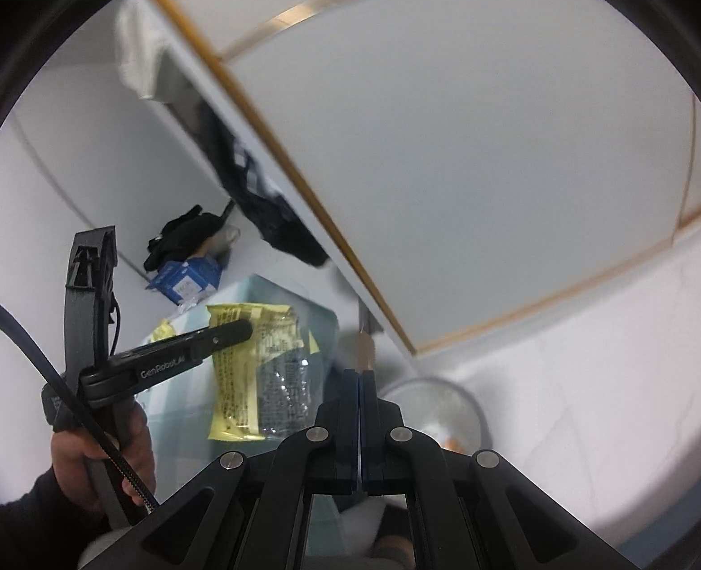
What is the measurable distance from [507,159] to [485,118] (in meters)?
0.060

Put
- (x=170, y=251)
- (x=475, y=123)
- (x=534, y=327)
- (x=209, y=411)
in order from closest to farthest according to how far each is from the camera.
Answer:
(x=475, y=123)
(x=209, y=411)
(x=534, y=327)
(x=170, y=251)

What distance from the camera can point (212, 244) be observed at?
1564 millimetres

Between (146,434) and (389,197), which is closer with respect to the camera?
(146,434)

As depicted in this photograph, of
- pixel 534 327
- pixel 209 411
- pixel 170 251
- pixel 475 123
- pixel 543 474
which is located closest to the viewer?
pixel 475 123

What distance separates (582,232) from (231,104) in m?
0.508

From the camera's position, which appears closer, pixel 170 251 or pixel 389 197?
pixel 389 197

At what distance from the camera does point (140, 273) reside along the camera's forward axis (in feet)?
4.181

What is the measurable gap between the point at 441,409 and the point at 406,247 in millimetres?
270

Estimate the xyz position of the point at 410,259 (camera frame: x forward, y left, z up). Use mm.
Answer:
(360, -79, 35)

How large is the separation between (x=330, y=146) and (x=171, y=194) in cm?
209.0

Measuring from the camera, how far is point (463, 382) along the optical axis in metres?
0.558

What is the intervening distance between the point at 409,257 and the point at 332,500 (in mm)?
389

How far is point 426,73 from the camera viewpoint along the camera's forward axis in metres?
0.194

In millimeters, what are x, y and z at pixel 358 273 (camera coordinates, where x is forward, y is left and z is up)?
(372, -11, 15)

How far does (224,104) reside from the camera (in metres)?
0.200

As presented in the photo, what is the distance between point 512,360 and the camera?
20.87 inches

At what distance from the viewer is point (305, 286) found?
107.0 centimetres

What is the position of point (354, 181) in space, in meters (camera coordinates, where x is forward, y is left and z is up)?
(0.276, -0.004, 0.108)

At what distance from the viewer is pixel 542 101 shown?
0.198 m

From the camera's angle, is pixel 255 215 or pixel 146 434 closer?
pixel 146 434

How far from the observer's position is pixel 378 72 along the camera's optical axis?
194 mm

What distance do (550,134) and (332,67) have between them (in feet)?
0.818
